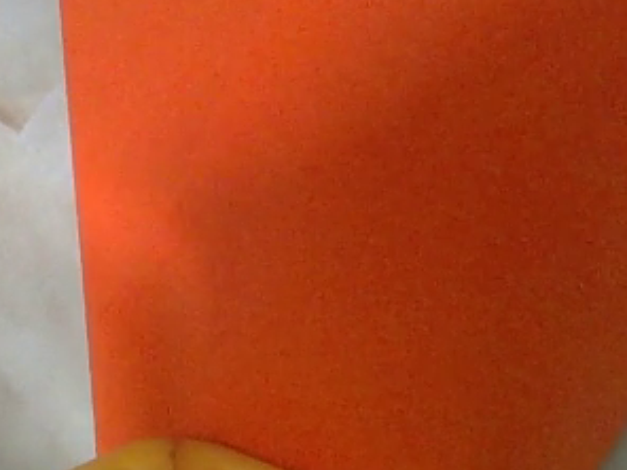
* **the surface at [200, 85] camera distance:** 8 cm
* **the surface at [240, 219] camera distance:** 8 cm
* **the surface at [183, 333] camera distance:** 9 cm
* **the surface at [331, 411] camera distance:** 8 cm
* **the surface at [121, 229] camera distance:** 9 cm
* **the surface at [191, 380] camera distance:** 9 cm
